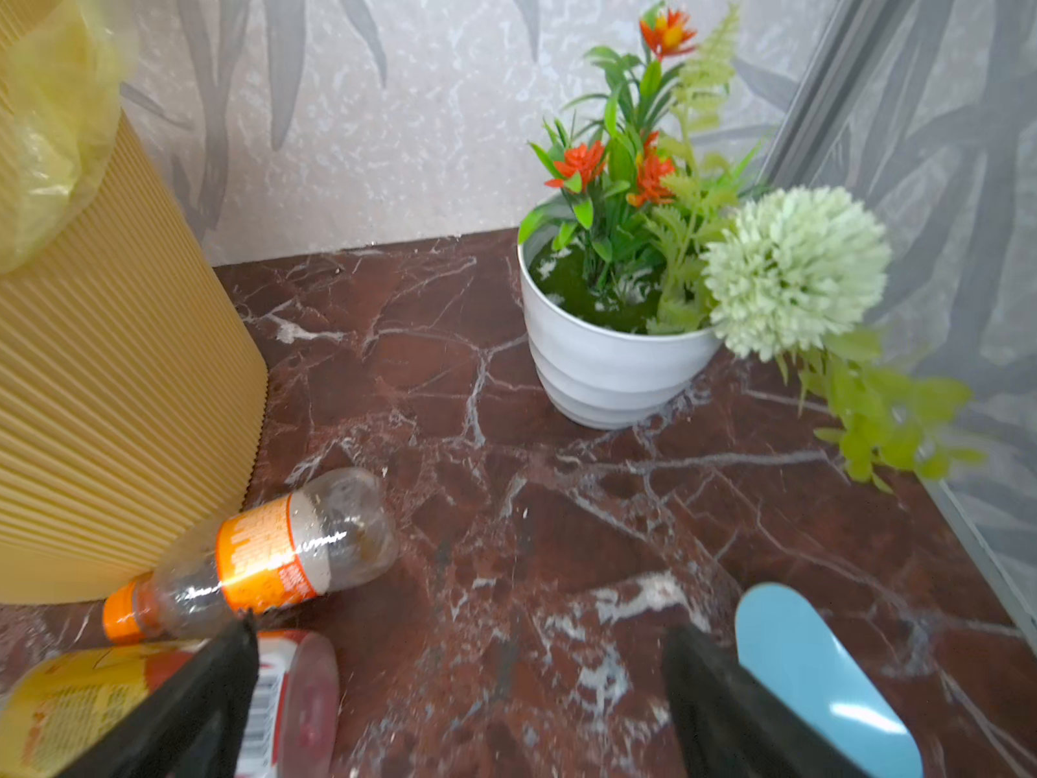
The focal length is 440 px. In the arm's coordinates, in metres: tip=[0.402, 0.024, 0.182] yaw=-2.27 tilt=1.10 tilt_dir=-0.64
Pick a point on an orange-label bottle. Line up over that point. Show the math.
Orange-label bottle: pixel (265, 559)
Going straight down, the gripper lands at: (488, 696)
Offset right in the picture: about -0.110 m
Offset up in the picture: about 0.055 m
Picture right, in the arm's axes = (cos(yaw), sin(yaw)) = (cos(-2.27), sin(-2.27)) = (-0.644, -0.765)
Picture up, in the arm's axes = (-sin(yaw), cos(yaw)) = (0.765, -0.644)
Move = offset right * picture right + offset up * picture up = -0.110 * (-0.644, -0.765) + 0.055 * (0.765, -0.644) = (0.113, 0.049) m
Goal = tip + move = (0.402, 0.024) + (0.113, 0.049) = (0.515, 0.073) m
Distance to move = sqrt(0.113^2 + 0.049^2) = 0.123 m
Lined up already (within 0.02 m)? 0.123 >= 0.02, so no
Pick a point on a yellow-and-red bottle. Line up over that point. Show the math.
Yellow-and-red bottle: pixel (70, 701)
Going straight down, the gripper lands at: (488, 696)
Offset right in the picture: about -0.185 m
Offset up in the picture: about -0.002 m
Picture right, in the arm's axes = (cos(yaw), sin(yaw)) = (cos(-2.27), sin(-2.27)) = (-0.644, -0.765)
Picture up, in the arm's axes = (-sin(yaw), cos(yaw)) = (0.765, -0.644)
Move = offset right * picture right + offset up * picture up = -0.185 * (-0.644, -0.765) + (-0.002) * (0.765, -0.644) = (0.118, 0.143) m
Goal = tip + move = (0.402, 0.024) + (0.118, 0.143) = (0.520, 0.167) m
Distance to move = sqrt(0.118^2 + 0.143^2) = 0.185 m
Lined up already (within 0.02 m)? 0.185 >= 0.02, so no
